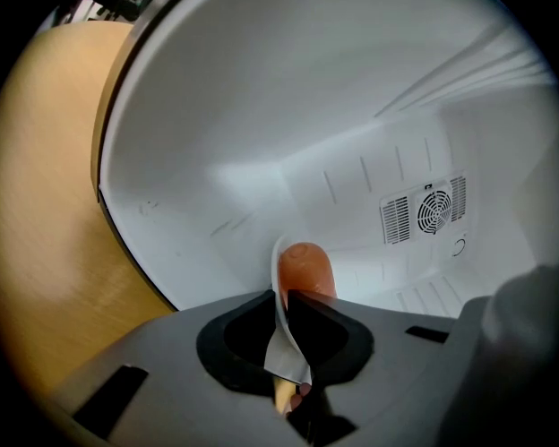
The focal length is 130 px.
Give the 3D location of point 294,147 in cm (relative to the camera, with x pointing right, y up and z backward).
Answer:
(2.0, 10.5, -17.2)

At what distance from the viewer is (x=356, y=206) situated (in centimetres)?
19.7

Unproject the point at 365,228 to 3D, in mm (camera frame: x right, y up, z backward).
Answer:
(148, -9, -208)

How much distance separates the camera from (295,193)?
0.692ft

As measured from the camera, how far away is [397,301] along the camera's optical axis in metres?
0.209

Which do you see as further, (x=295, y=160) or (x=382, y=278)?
(x=382, y=278)

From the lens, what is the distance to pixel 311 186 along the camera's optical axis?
0.202 metres

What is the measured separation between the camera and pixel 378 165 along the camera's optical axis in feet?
0.530

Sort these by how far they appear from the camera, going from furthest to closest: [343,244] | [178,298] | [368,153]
1. [343,244]
2. [368,153]
3. [178,298]

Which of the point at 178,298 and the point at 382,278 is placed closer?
the point at 178,298

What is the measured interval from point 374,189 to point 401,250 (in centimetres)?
13.9

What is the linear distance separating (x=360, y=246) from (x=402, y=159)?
0.163m

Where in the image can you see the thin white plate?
(285, 354)

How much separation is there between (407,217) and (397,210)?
0.025 meters

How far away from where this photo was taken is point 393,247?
20.6 cm

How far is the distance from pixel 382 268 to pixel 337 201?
0.178m

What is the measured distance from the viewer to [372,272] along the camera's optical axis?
239 mm

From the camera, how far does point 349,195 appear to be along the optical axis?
193 millimetres
